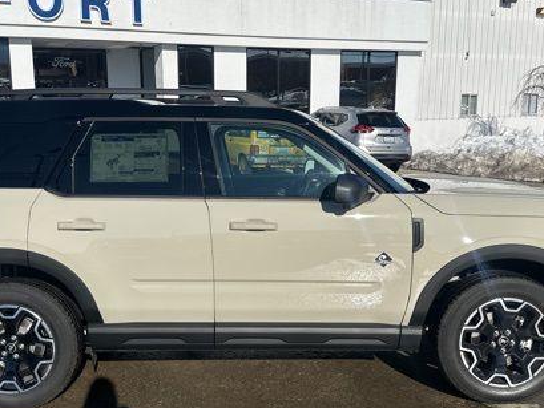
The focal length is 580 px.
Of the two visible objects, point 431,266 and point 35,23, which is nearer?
point 431,266

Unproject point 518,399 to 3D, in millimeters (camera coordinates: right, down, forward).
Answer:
(1536, 1224, 3724)

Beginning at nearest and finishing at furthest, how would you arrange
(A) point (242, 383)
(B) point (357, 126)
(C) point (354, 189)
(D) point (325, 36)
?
(C) point (354, 189), (A) point (242, 383), (B) point (357, 126), (D) point (325, 36)

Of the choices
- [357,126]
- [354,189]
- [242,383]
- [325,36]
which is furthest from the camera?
[325,36]

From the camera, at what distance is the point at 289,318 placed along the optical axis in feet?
11.8

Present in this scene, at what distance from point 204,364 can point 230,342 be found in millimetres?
778

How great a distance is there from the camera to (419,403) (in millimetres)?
3738

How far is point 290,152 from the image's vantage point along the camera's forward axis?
3726mm

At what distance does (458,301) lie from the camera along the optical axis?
3604 millimetres

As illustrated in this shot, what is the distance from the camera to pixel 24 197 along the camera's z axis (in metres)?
3.47

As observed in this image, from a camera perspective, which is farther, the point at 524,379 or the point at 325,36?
the point at 325,36

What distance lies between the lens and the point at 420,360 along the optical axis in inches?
173

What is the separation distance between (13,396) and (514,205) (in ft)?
10.8

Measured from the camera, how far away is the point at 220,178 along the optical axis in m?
3.58

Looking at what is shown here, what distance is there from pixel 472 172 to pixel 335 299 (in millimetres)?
14148

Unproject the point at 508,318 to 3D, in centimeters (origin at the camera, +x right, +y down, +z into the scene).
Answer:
(145, 70, 365)

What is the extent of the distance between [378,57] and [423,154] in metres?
3.90

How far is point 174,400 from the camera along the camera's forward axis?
12.2 feet

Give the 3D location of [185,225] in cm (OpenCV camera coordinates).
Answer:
(-52, 13, 346)

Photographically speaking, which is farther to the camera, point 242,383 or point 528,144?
point 528,144

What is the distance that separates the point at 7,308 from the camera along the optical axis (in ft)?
11.5

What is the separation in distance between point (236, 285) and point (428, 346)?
1.43m

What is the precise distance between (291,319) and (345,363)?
0.95m
